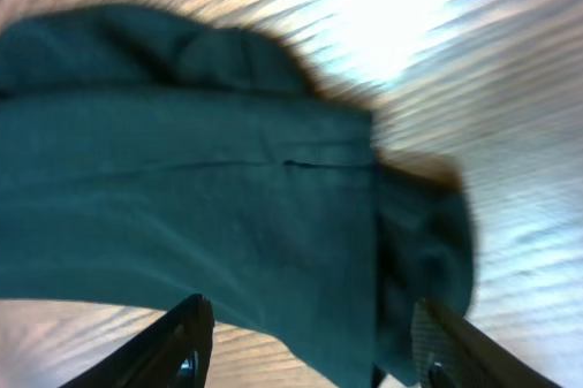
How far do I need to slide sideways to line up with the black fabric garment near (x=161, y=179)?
3.3 inches to the left

